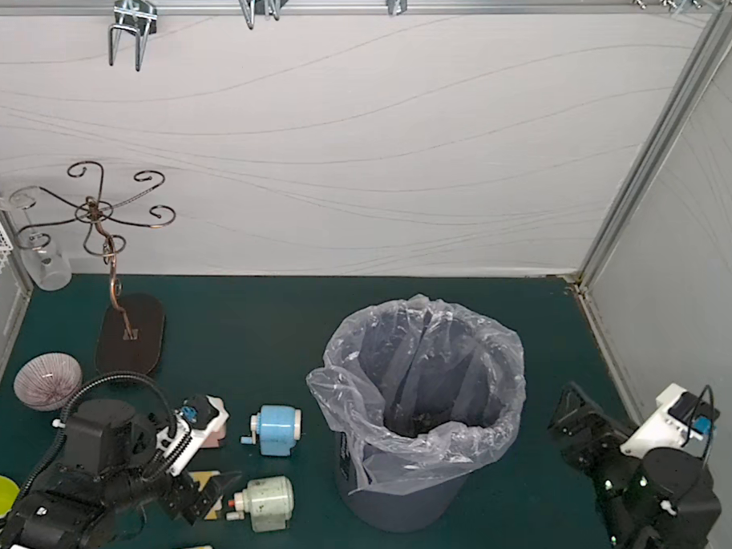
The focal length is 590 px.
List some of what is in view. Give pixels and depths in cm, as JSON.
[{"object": "bronze mug tree stand", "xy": [130, 333], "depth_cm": 111.4}, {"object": "pink patterned bowl", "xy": [44, 374], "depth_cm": 104.3}, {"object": "clear plastic bin liner", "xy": [418, 388], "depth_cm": 87.8}, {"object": "clear glass cup", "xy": [48, 267], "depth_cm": 101.9}, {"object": "grey trash bin", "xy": [412, 509], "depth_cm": 89.8}]
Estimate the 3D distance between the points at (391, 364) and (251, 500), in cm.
28.2
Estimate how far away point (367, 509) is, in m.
0.897
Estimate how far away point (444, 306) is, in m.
0.810
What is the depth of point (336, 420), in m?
0.733
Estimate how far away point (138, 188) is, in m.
0.924
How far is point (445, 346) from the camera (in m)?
0.812
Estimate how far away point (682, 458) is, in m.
0.544
